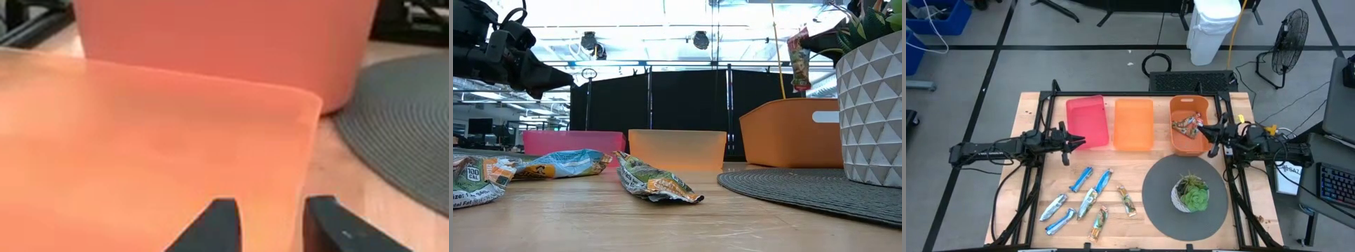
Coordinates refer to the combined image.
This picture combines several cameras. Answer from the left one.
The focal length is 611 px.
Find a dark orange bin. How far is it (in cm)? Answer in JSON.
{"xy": [224, 10], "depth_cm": 47.5}
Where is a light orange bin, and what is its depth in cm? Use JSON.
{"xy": [55, 158], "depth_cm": 43.8}
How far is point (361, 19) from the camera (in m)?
0.473
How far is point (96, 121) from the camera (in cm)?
45.8
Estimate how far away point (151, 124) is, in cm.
45.0
